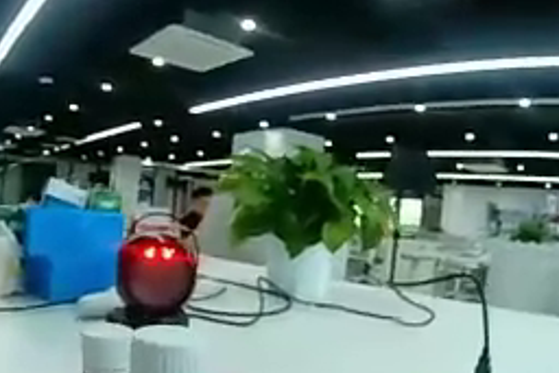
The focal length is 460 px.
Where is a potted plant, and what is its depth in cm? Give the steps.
Position in the image: (302, 199)
Opposite edges: (248, 153), (340, 249)
Span in the image = √((340 − 248)² + (249 − 153)²) = 133 px
Actual span ≈ 27.1 cm
Distance = focal length × actual span ÷ span in the image = 460 × 27.1 ÷ 133 = 93.7 cm
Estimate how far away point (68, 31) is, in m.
3.71
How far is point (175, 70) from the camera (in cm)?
462.8
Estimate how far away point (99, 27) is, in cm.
368.9
